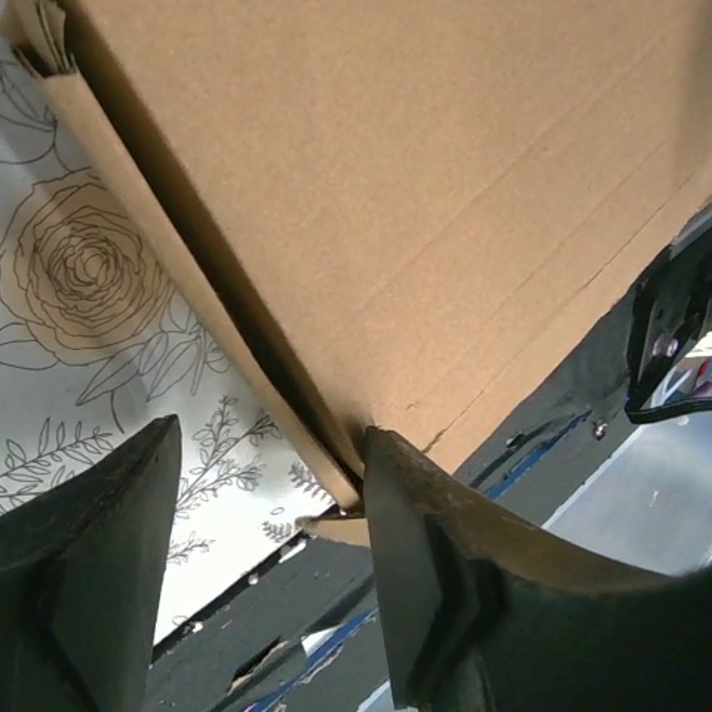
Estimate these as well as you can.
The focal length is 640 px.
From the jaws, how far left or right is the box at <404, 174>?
Just about 27 millimeters right.

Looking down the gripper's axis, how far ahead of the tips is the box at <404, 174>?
Around 33 millimeters to go.

